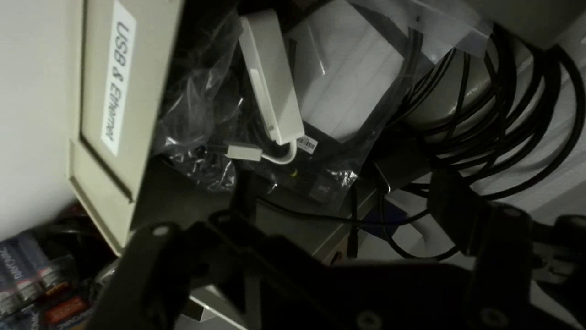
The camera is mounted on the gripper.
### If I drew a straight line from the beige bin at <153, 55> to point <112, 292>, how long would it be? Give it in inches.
2.8

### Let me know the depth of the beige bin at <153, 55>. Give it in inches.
4.3

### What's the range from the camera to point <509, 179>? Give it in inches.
12.0

